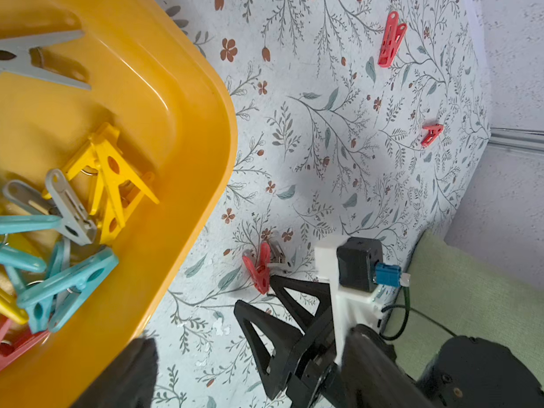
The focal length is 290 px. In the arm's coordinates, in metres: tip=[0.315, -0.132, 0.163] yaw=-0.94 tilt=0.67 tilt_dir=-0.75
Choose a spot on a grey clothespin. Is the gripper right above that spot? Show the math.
Grey clothespin: at (3, 55)
Where the gripper would land: (125, 202)
Gap right in the picture ≈ -0.047 m
Gap up in the picture ≈ 0.087 m
Picture right, in the arm's axes = (cos(yaw), sin(yaw)) = (cos(-0.94), sin(-0.94)) = (0.590, -0.808)
Picture up, in the arm's axes = (-sin(yaw), cos(yaw)) = (0.808, 0.590)
Move = gap right * picture right + gap up * picture up = -0.047 * (0.590, -0.808) + 0.087 * (0.808, 0.590) = (0.043, 0.089) m
Target = tip + move = (0.315, -0.132) + (0.043, 0.089) = (0.358, -0.043) m
Length of the move = sqrt(0.043^2 + 0.089^2) = 0.099 m
Lined up (within 0.02 m)? 0.099 >= 0.02, so no
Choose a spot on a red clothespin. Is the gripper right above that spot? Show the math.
Red clothespin: at (393, 35)
Where the gripper would land: (125, 202)
Gap right in the picture ≈ 0.328 m
Gap up in the picture ≈ 0.118 m
Picture right, in the arm's axes = (cos(yaw), sin(yaw)) = (cos(-0.94), sin(-0.94)) = (0.590, -0.808)
Picture up, in the arm's axes = (-sin(yaw), cos(yaw)) = (0.808, 0.590)
Move = gap right * picture right + gap up * picture up = 0.328 * (0.590, -0.808) + 0.118 * (0.808, 0.590) = (0.289, -0.195) m
Target = tip + move = (0.315, -0.132) + (0.289, -0.195) = (0.604, -0.327) m
Length of the move = sqrt(0.289^2 + (-0.195)^2) = 0.349 m
Lined up (within 0.02 m)? 0.349 >= 0.02, so no
